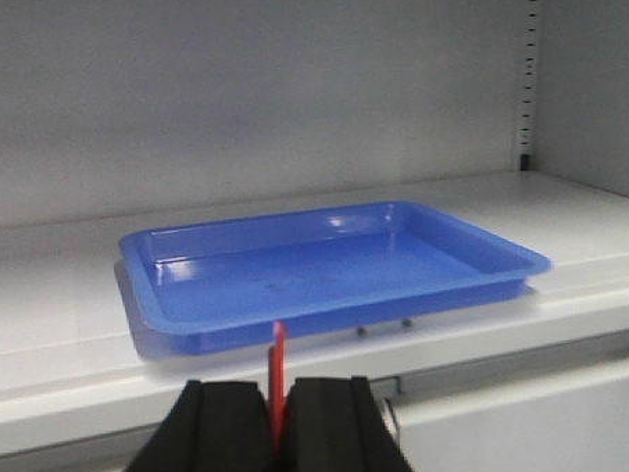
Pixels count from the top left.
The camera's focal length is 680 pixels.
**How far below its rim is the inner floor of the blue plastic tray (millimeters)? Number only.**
33

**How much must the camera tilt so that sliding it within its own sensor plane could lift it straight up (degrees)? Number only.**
19

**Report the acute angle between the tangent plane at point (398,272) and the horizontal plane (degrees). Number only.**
1

